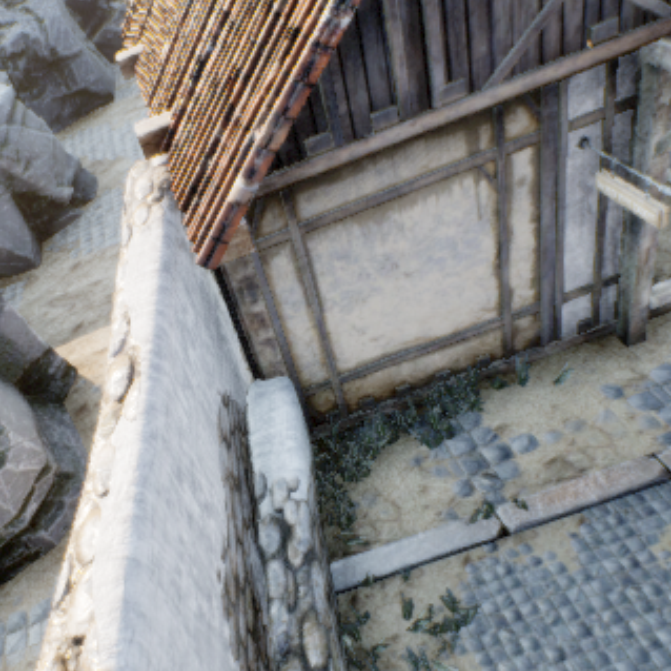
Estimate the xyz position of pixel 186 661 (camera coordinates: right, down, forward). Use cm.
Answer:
(-72, 157, 304)

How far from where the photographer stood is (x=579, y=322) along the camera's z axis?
24.5 feet

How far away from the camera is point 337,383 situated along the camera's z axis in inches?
272

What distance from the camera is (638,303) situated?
7171 mm

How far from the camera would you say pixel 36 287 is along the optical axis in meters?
11.2

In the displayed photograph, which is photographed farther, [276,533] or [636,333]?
[636,333]

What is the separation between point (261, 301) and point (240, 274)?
36 cm

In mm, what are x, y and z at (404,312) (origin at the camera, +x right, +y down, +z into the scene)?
(596, -192, 6712)

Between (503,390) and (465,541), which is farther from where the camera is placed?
(503,390)

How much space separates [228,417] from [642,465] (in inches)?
141

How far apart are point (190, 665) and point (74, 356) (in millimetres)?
7145

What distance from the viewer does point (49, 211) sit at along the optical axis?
12574 millimetres

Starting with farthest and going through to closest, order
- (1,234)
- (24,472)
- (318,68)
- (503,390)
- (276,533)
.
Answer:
(1,234), (503,390), (24,472), (276,533), (318,68)

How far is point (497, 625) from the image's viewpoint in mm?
5410

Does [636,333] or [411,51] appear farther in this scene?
[636,333]

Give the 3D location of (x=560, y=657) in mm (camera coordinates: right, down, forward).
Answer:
(1607, 2392, 5169)

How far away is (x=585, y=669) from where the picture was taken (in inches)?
200

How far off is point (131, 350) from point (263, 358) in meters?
2.42

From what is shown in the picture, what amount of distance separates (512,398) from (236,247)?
12.2 ft

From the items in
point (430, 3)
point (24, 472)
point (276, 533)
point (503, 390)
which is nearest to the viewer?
point (430, 3)

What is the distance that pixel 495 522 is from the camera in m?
6.07

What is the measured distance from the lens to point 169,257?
4995 millimetres

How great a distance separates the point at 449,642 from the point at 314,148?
3932 millimetres
